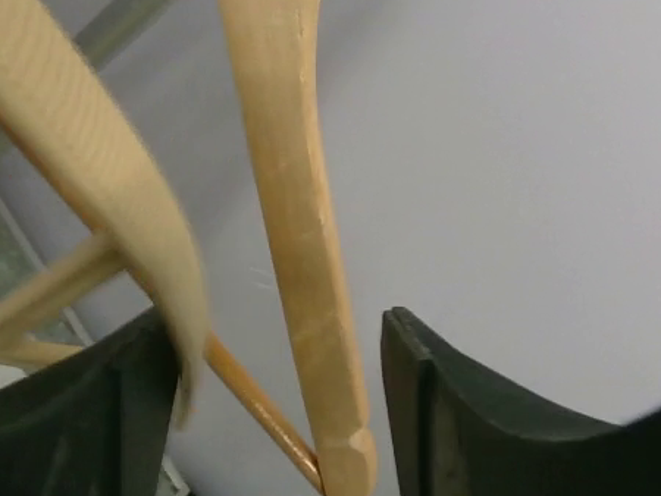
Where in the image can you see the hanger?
(279,116)

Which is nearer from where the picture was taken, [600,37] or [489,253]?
[600,37]

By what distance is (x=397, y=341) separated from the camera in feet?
0.405

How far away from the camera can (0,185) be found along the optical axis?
0.587 meters

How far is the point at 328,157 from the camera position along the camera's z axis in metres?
0.469

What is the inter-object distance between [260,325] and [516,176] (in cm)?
26.6

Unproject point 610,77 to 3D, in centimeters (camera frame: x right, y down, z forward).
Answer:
(18.5, -11.3, 38.7)

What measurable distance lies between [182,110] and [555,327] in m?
0.357

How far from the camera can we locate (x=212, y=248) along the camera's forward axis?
0.534 meters

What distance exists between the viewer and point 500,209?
1.442 ft

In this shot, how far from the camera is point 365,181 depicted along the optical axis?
1.527 ft

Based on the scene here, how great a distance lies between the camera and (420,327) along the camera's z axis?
0.407ft

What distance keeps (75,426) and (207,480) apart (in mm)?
612

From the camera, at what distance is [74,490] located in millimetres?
79

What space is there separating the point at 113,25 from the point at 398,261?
280 millimetres

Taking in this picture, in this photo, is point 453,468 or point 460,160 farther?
point 460,160

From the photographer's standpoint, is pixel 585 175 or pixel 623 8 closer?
pixel 623 8

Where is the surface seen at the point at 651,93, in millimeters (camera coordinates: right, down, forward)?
(210, -101, 383)
